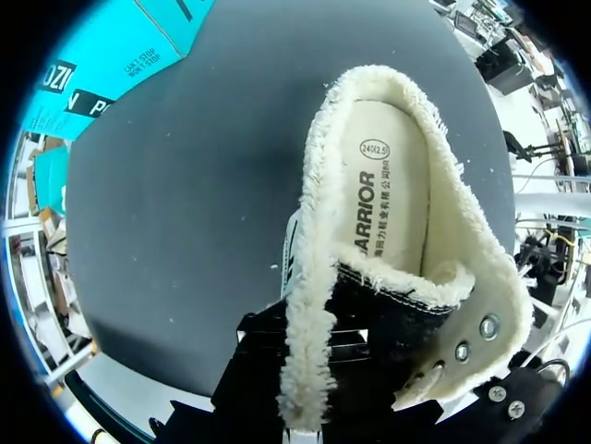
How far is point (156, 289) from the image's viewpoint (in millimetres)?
135

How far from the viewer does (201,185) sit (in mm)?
129

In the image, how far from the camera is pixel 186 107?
0.123m

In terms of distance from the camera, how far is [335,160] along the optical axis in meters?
0.081

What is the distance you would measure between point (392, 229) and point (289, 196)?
0.071 meters

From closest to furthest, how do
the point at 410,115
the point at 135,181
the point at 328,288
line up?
the point at 328,288, the point at 410,115, the point at 135,181

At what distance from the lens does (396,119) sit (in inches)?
4.17

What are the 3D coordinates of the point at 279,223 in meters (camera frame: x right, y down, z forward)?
(-0.015, -0.003, 0.133)

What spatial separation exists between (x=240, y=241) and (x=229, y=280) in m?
0.031

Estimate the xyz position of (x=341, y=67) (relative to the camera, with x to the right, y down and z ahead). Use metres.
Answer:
(0.035, -0.136, 0.123)

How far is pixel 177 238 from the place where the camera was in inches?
5.19

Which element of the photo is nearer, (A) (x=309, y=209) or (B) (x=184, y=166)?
(A) (x=309, y=209)

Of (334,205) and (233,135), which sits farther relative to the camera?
(233,135)

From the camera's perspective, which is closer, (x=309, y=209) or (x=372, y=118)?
(x=309, y=209)

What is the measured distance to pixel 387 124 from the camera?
107mm

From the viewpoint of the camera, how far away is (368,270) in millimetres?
70

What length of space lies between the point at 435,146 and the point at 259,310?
0.556 ft

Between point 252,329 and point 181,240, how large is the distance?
0.102m

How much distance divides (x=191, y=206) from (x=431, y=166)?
0.564ft

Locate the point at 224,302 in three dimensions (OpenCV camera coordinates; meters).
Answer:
(-0.059, 0.059, 0.137)

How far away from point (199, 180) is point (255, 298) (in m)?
0.097

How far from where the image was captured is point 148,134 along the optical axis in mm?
123

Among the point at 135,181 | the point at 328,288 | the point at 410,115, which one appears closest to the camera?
the point at 328,288
